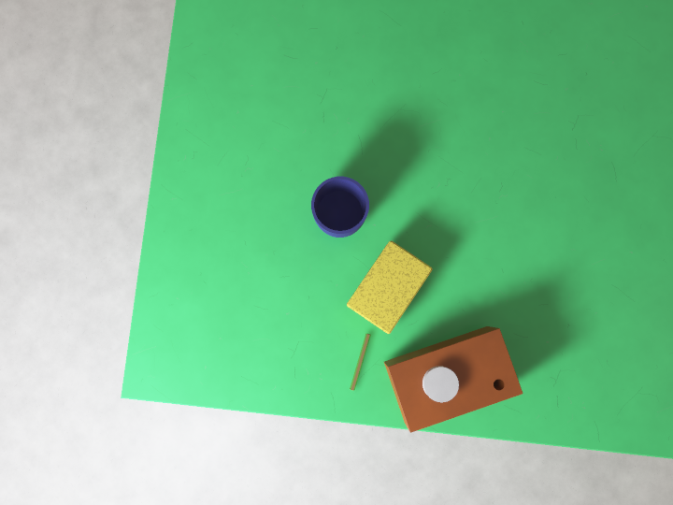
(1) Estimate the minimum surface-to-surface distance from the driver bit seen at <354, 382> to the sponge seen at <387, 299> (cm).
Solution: 1.3
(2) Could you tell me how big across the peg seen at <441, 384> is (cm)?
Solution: 4.2
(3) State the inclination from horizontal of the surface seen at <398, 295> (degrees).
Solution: 0
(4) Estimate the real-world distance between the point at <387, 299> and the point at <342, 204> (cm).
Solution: 14.5
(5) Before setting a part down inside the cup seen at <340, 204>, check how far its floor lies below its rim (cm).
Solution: 6.2
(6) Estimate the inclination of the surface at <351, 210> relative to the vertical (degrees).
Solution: 90
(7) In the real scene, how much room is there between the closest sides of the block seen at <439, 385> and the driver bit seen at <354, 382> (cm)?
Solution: 2.6
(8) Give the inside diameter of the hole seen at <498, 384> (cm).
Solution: 1.3
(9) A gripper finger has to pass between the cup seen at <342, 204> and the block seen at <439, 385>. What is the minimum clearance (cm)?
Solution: 17.1
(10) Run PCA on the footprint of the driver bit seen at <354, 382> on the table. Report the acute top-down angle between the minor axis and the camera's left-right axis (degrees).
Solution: 16
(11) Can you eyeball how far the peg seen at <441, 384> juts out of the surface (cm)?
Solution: 1.2
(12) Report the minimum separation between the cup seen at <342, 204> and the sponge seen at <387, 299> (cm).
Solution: 4.0
